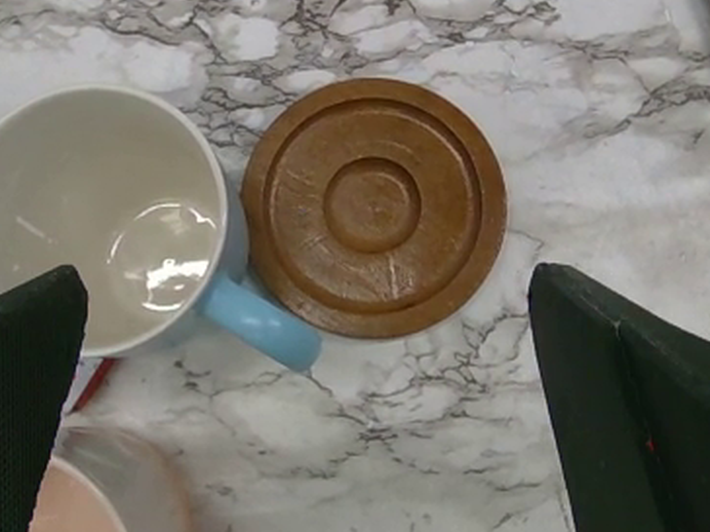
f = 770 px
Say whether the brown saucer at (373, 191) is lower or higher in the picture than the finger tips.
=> higher
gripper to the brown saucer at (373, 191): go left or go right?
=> right
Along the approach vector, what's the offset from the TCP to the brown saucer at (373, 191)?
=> roughly 12.3 cm
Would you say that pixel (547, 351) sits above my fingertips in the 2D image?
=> no
